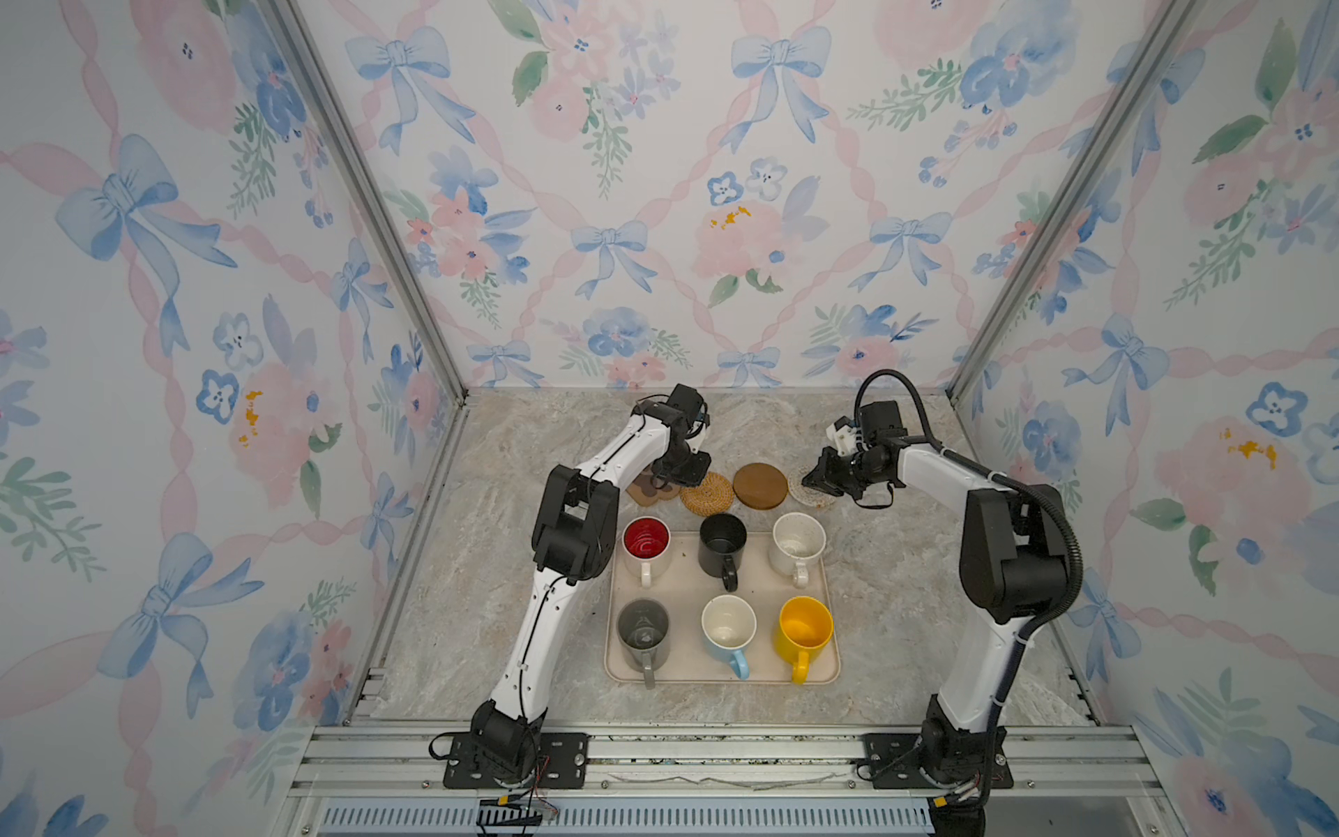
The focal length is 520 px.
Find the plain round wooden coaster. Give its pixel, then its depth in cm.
(759, 486), 105.9 cm
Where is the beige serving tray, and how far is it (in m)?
(683, 590), 0.924 m
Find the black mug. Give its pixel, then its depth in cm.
(722, 541), 96.3 cm
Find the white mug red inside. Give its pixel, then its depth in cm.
(646, 542), 95.3 cm
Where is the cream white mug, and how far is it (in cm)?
(799, 542), 96.1 cm
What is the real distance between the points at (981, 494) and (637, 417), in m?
0.461
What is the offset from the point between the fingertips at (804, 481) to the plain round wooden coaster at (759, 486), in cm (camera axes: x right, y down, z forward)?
-7.8, 1.4, 5.9
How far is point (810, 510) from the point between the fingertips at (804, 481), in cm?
6.8
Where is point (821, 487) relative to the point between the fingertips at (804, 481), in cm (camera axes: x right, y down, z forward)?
1.2, 0.4, -7.9
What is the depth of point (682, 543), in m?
0.979
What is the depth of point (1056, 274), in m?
0.949
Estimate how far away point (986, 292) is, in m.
1.061
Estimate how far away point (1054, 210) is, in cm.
90.8
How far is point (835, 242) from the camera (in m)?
0.992
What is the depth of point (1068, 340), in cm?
92.3
